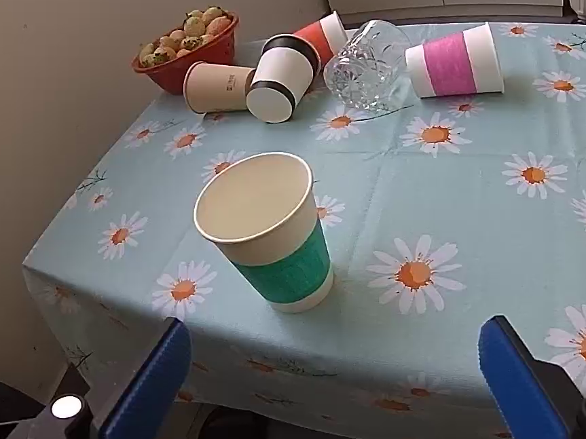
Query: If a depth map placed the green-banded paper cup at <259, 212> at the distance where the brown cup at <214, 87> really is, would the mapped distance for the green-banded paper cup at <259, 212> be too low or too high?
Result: too high
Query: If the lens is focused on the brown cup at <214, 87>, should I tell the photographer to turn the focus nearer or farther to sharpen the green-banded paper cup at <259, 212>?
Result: nearer
